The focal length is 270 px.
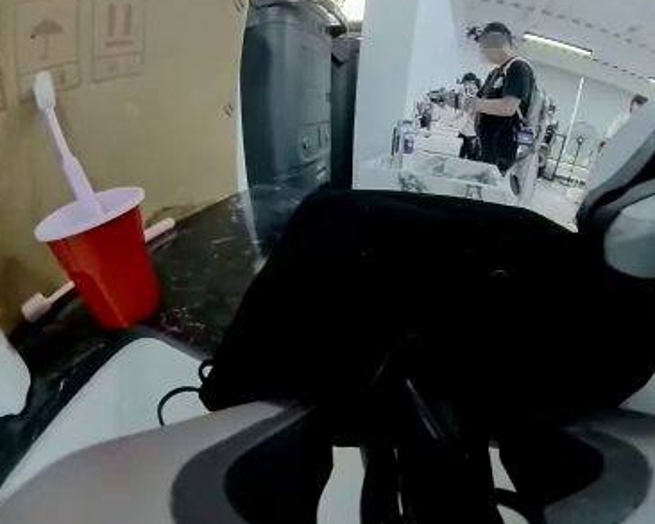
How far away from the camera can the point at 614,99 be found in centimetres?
209.3

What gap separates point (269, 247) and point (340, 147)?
121.8cm

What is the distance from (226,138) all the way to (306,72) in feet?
2.223

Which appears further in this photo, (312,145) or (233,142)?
(312,145)

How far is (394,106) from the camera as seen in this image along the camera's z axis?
110.7 cm

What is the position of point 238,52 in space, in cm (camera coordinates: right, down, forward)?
(-12.4, -24.8, 29.3)

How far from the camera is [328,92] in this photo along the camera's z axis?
101.5cm

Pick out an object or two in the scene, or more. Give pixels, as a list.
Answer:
- red cup (110, 254)
- cardboard box (61, 40)
- toothbrush (79, 177)
- cloth bag (435, 315)

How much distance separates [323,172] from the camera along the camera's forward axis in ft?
3.588

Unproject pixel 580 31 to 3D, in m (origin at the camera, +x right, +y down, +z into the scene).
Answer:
(3.089, -3.296, 1.873)

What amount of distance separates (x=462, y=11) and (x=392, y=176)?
15.445ft

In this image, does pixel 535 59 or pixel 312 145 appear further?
pixel 535 59

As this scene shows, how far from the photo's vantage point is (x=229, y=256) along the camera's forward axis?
0.832ft

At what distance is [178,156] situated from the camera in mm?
293

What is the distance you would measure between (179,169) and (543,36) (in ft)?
16.333

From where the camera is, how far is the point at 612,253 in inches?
1.88

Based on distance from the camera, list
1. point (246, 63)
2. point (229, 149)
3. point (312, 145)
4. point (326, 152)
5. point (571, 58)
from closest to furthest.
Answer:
point (229, 149) < point (246, 63) < point (312, 145) < point (326, 152) < point (571, 58)

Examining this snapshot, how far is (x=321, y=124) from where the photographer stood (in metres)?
1.003
